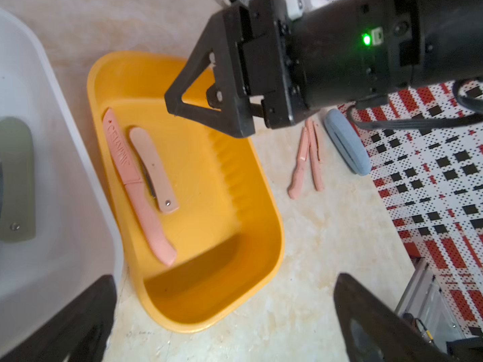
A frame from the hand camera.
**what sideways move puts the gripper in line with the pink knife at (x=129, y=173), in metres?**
Left 0.099 m.

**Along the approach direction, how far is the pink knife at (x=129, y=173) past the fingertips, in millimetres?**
About 146 mm.

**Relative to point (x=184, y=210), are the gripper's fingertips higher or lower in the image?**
Lower.

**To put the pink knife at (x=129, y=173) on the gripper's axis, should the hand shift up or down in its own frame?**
Down.

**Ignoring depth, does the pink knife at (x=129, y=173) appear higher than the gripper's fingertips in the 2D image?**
Yes.

